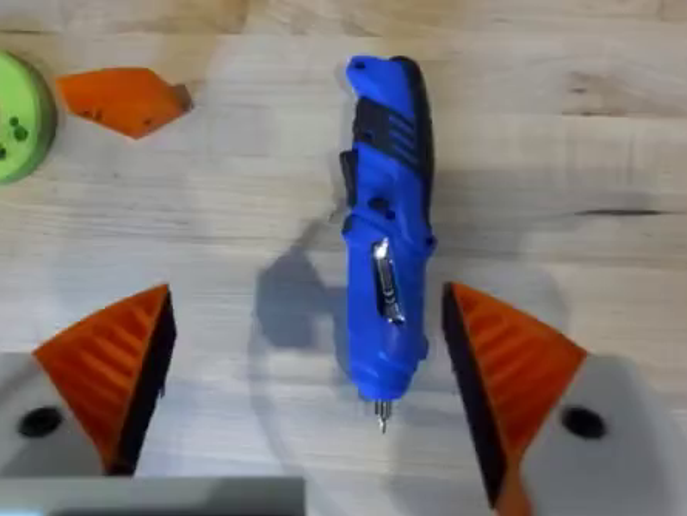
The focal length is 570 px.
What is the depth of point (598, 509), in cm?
9.8
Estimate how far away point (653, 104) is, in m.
0.344
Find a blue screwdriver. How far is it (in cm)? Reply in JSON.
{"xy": [385, 232], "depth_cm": 32.4}
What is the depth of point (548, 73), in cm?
34.9
